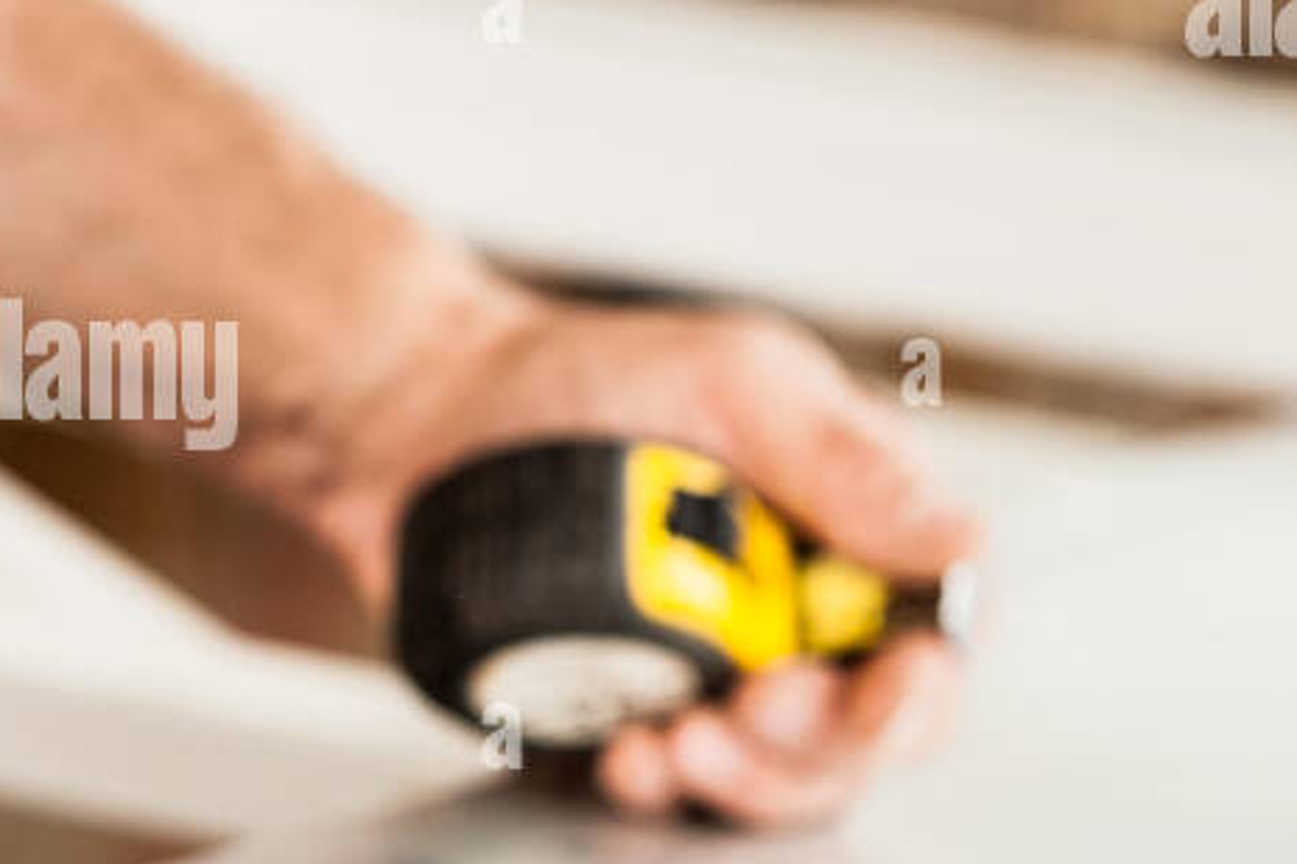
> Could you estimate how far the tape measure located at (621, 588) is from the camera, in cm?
Somewhere near 111.6 cm.
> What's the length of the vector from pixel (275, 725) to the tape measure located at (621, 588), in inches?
I get 13.7 in.
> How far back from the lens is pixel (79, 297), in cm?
Close to 121.0 cm.
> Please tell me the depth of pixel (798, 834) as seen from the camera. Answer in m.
1.154 m from the camera.
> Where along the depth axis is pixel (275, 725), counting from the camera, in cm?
145.9 cm from the camera.
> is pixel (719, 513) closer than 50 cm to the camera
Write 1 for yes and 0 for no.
0
